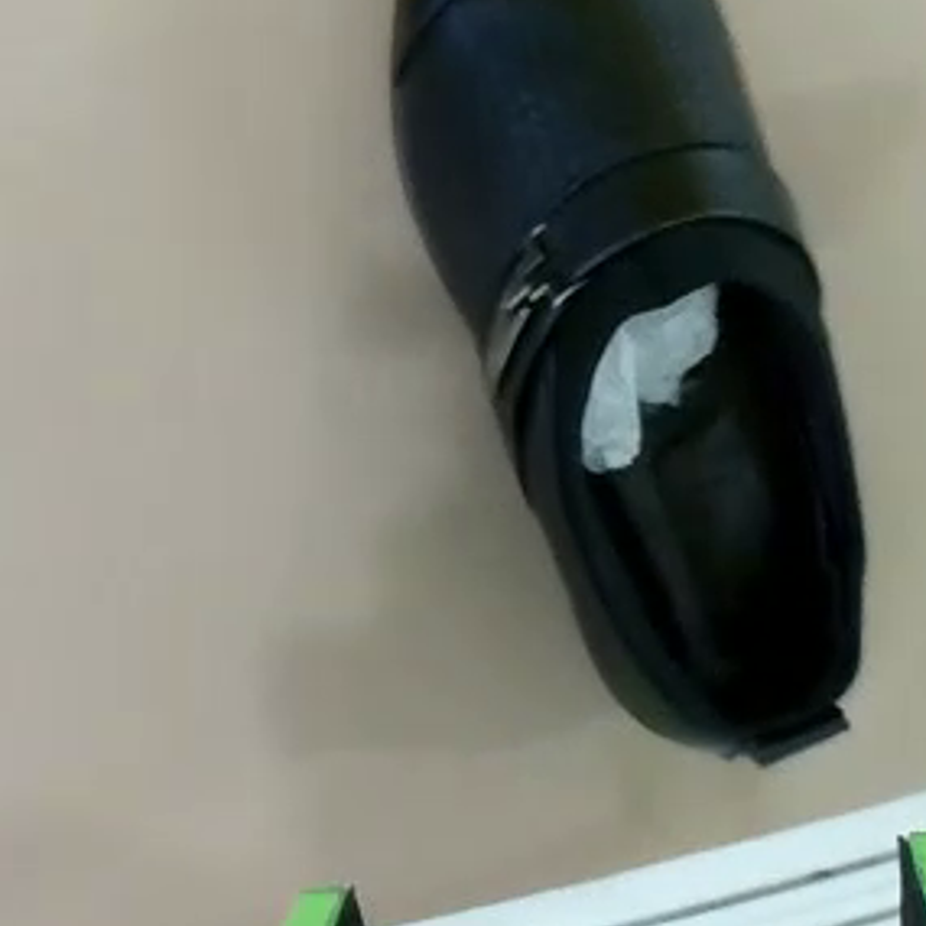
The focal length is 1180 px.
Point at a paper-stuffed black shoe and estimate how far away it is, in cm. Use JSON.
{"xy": [605, 216], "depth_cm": 24.7}
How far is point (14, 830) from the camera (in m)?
0.333
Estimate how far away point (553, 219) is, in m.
0.255
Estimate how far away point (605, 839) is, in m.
0.364
